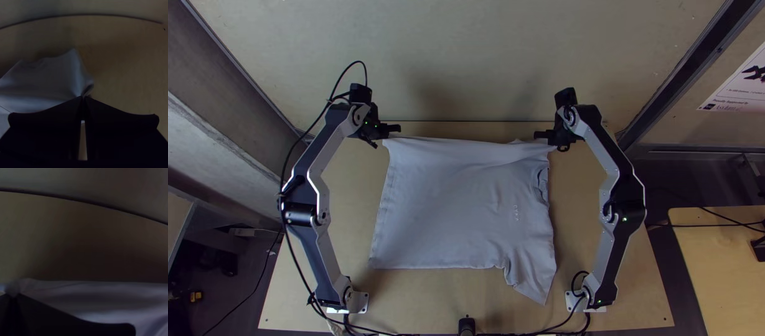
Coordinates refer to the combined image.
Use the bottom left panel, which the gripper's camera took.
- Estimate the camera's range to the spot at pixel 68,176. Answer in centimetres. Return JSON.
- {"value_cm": 26.3}
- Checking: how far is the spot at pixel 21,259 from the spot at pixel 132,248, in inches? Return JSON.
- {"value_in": 8.8}
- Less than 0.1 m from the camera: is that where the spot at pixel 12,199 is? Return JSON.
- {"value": false}
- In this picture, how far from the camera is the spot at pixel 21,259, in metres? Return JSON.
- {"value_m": 0.226}
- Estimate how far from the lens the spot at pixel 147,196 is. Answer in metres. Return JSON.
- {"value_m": 0.336}
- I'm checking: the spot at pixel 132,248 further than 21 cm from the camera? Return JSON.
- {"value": true}
